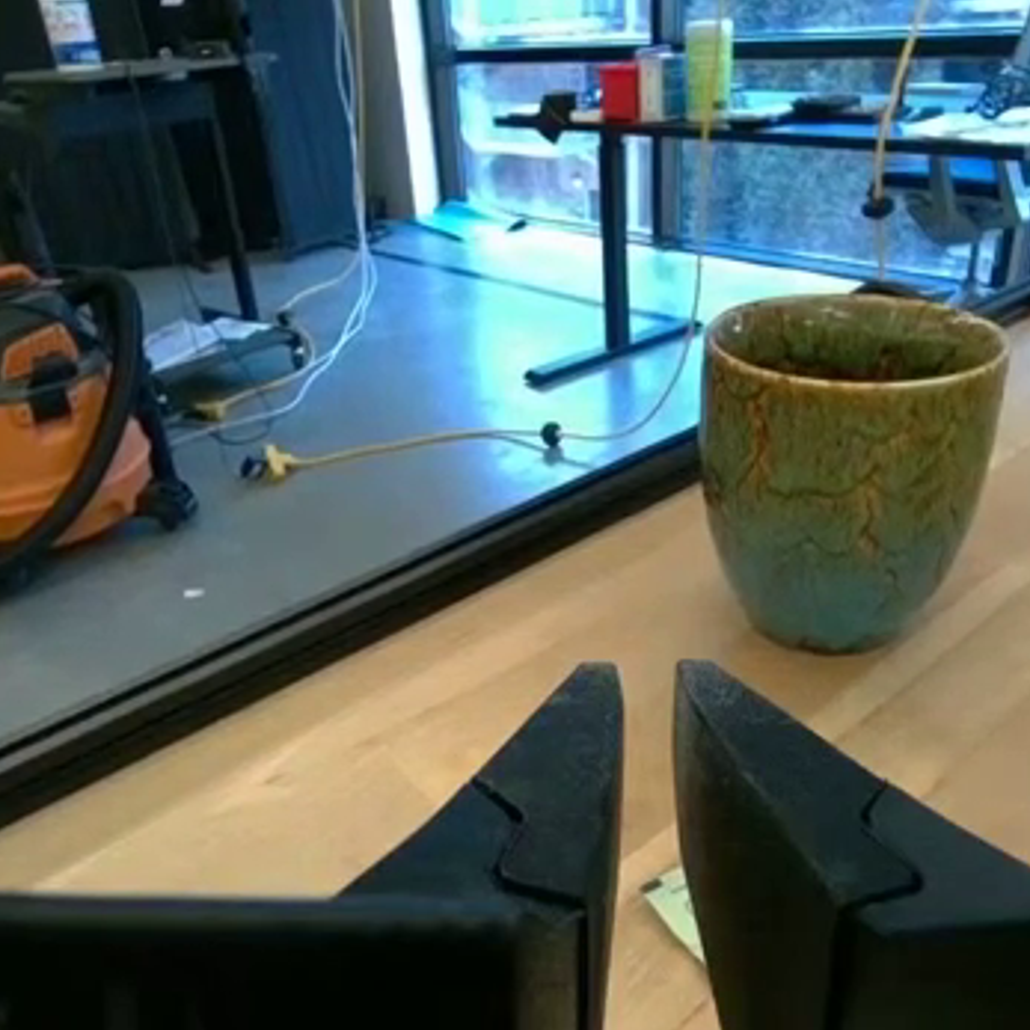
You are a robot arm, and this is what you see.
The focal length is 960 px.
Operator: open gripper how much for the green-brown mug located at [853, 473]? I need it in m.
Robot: about 0.093 meters
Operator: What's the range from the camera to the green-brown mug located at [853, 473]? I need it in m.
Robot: about 0.303 meters
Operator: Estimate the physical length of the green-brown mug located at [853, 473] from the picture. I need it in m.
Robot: about 0.138 meters
